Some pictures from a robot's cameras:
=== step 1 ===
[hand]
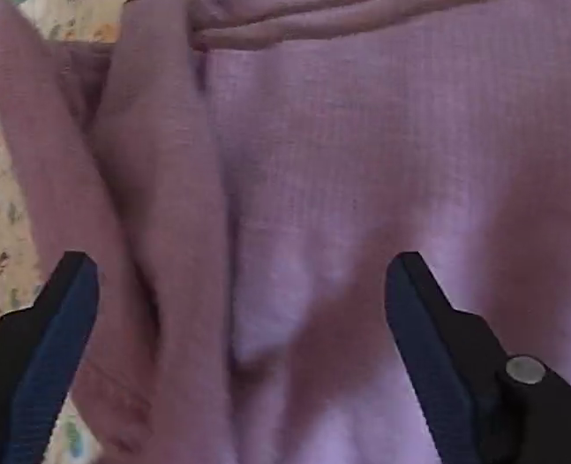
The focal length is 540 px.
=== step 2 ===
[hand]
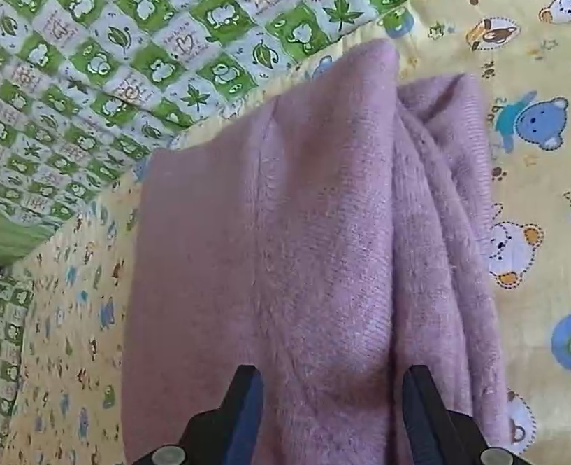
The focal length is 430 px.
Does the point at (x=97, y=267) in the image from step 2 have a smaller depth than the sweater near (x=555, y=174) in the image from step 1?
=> No.
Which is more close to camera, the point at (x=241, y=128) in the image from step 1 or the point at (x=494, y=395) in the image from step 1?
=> point at (x=494, y=395) in the image from step 1
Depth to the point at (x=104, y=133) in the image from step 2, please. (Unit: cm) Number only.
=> 41.8
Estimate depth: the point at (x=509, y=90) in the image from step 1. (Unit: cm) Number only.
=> 14.7
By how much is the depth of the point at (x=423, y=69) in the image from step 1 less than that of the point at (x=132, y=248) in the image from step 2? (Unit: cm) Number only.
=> 21.9
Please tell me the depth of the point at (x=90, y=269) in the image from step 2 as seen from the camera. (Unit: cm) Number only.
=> 47.3
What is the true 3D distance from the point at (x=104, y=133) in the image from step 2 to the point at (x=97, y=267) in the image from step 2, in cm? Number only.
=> 14.9
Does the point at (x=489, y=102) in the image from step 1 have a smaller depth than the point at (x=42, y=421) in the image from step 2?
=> Yes.
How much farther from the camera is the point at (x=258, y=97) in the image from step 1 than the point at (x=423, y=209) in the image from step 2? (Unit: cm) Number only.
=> 7.3
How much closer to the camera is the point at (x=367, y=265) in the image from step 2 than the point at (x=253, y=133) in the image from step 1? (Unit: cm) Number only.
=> 7.7
